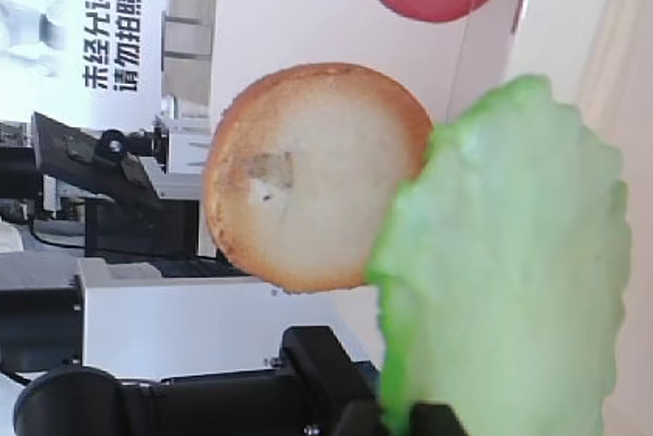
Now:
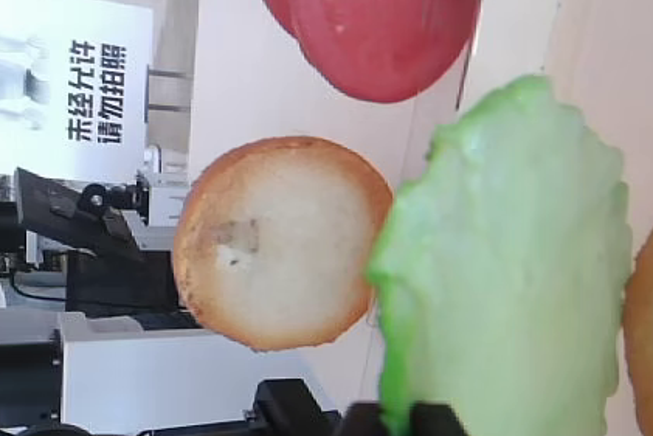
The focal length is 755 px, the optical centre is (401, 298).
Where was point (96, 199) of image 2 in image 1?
[115, 145]
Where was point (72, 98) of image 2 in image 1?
[87, 44]
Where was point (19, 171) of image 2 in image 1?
[36, 116]
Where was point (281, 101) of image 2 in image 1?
[310, 34]
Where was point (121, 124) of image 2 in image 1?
[137, 72]
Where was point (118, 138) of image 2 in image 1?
[134, 86]
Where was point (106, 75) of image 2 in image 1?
[121, 21]
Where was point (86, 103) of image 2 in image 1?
[101, 49]
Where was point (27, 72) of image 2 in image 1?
[42, 17]
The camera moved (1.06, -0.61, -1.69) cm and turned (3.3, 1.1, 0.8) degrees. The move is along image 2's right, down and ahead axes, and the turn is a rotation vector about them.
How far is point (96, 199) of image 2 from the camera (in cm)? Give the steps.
Match in image 1: (115, 145)
Lens distortion: small
With the camera's turn undone = (115, 145) rotated by (-3.3, -1.1, -0.8) degrees = (99, 193)
Parallax in y = 193 - 199 = -6 px, too small to triangulate
Depth ~ 120.2 cm
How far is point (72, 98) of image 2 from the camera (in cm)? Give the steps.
Match in image 1: (87, 44)
Lens distortion: small
With the camera's turn undone = (87, 44) rotated by (-3.3, -1.1, -0.8) degrees = (72, 94)
Parallax in y = 94 - 98 = -4 px, too small to triangulate
Depth ~ 265.2 cm
